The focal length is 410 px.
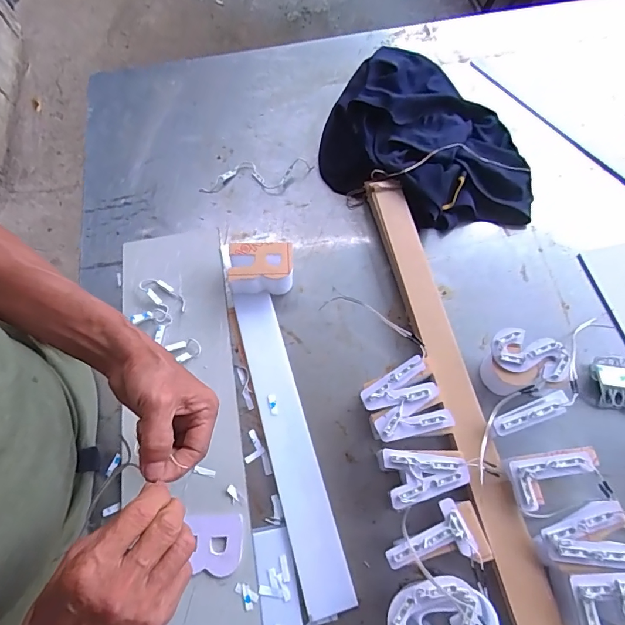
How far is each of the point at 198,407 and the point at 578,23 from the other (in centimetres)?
91.9

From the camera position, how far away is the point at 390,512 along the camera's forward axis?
454 millimetres

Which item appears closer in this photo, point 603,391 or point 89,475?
point 89,475

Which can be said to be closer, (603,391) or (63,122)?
(603,391)

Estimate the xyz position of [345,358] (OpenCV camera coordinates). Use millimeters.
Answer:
(42, 59, 527)

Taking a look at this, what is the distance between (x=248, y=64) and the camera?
0.75 meters

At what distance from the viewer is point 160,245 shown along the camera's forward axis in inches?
23.29

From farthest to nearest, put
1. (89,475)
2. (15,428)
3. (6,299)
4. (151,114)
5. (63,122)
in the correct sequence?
1. (63,122)
2. (151,114)
3. (89,475)
4. (6,299)
5. (15,428)

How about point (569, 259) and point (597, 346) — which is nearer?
point (597, 346)

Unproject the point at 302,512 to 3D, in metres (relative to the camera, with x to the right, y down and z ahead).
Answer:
(-0.011, 0.218, 0.452)

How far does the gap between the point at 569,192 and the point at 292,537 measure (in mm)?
622

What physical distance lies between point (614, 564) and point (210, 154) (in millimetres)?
710

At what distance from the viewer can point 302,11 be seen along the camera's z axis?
1.93m

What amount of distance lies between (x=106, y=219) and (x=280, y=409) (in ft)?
1.28

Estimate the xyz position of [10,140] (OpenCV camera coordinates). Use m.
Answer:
(-1.233, -0.702, 1.679)

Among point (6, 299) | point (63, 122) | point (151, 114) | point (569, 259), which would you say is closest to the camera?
point (6, 299)

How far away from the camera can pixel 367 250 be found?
1.905 feet

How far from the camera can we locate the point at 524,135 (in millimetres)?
677

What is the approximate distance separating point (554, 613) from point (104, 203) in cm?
74.2

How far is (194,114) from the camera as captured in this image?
687 millimetres

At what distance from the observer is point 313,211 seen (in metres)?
0.61

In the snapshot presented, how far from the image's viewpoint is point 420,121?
0.62 m

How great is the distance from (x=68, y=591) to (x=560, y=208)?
2.360 ft
